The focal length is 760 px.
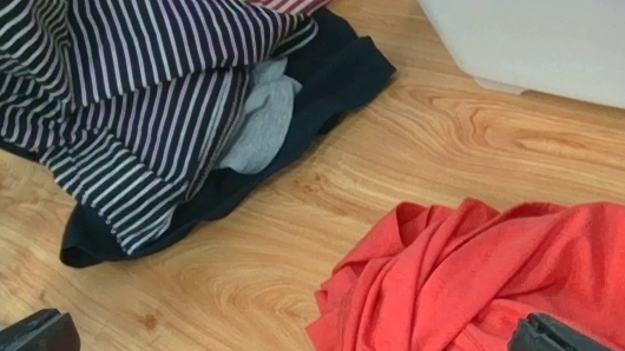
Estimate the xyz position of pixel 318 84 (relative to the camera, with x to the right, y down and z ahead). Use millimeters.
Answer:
(5, -74, 639)

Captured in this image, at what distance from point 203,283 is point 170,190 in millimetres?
81

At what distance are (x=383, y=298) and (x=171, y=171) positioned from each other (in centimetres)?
24.1

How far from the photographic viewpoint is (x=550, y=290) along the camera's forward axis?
0.441m

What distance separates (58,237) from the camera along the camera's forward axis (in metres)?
0.711

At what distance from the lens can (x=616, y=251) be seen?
43.5cm

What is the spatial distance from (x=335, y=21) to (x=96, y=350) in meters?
0.350

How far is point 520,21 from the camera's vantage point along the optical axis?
47.8cm

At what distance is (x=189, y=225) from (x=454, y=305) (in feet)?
0.901

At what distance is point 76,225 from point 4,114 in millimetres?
119

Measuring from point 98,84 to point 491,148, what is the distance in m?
0.298

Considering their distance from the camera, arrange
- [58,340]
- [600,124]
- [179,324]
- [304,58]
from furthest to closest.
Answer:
[304,58] > [179,324] > [600,124] > [58,340]

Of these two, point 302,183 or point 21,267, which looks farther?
point 21,267

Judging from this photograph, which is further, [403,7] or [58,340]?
[403,7]

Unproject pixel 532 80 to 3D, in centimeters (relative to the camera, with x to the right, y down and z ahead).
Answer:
(15.3, -6.5, 54.0)

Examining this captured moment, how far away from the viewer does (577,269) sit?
0.437 metres

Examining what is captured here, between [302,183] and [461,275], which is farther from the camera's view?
[302,183]

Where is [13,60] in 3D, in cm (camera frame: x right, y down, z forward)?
(-21.3, -8.1, 54.2)

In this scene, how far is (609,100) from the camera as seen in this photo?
1.690ft

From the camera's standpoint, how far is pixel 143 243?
2.071 ft

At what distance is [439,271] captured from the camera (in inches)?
17.48

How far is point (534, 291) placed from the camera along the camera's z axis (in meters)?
0.436

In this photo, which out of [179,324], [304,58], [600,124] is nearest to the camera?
[600,124]
